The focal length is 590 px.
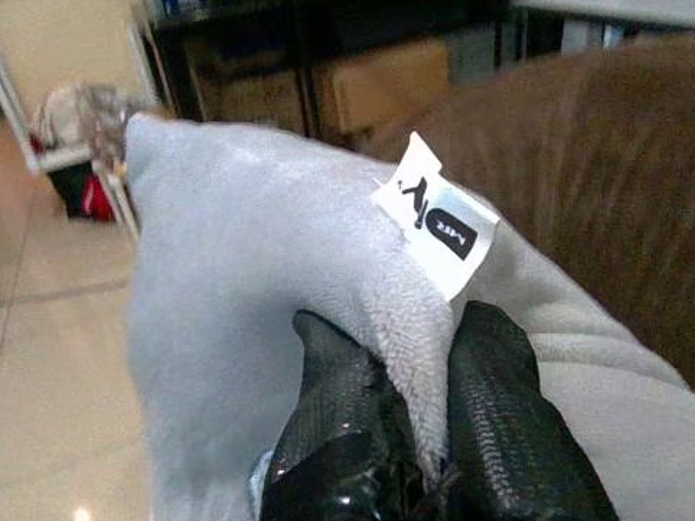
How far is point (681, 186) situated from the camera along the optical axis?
619 mm

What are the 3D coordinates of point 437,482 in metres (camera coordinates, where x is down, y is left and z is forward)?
(0.024, -0.010, 0.061)

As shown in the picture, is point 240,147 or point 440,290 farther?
point 240,147

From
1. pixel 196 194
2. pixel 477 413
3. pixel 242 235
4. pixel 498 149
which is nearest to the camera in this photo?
pixel 477 413

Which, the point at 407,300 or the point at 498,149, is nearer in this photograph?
the point at 407,300

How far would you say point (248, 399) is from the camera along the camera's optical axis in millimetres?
120

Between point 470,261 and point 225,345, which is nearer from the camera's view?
point 470,261

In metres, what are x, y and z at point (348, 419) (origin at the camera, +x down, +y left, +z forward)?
(0.017, 0.000, 0.063)

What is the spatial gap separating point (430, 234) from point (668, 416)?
0.059 metres

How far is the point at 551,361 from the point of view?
116mm

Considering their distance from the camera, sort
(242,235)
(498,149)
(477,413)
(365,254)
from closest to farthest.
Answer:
(477,413)
(365,254)
(242,235)
(498,149)

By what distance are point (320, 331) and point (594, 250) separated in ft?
2.287

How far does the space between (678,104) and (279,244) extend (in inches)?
26.66

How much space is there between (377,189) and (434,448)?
0.050m

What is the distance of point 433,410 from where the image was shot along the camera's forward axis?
65 millimetres

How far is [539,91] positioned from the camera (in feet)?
2.501

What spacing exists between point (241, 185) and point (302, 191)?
2.5 centimetres

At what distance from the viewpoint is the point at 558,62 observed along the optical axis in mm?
773

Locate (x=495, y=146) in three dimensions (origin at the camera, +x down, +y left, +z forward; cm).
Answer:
(-15.2, -19.8, 78.1)

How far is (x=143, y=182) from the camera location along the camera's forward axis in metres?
0.177

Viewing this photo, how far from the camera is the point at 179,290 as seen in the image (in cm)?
13.8

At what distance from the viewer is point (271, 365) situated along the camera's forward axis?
113mm

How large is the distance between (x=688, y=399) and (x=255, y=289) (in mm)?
87
